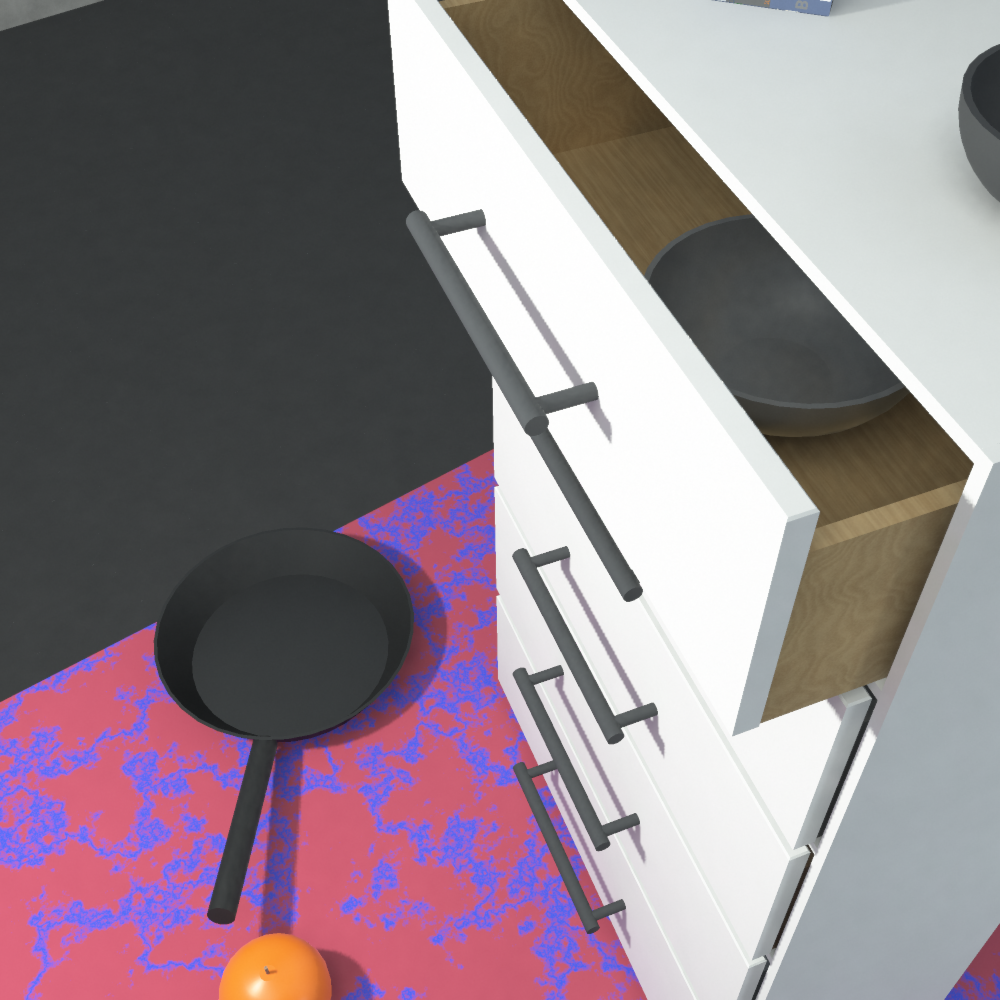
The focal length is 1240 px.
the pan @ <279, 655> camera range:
117.8 centimeters.
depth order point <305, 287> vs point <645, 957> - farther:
Point <305, 287>.
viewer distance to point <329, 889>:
102.8 centimeters.
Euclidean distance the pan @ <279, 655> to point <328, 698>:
7.0 centimeters.
